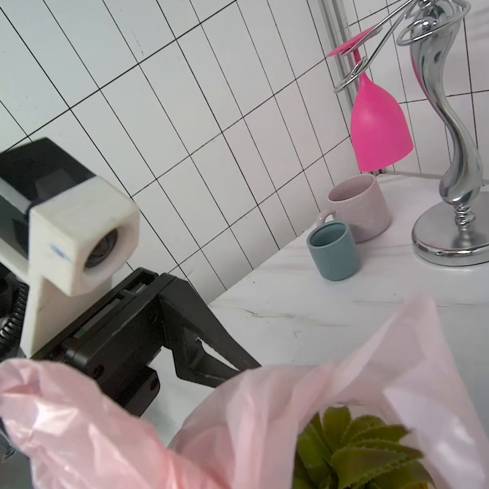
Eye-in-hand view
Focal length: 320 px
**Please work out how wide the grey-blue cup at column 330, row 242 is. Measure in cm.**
approximately 7.0 centimeters

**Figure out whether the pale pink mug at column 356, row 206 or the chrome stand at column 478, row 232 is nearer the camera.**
the chrome stand

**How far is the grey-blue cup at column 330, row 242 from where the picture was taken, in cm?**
approximately 57.4 centimeters

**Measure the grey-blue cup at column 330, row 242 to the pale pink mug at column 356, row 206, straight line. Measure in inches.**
approximately 2.9 inches

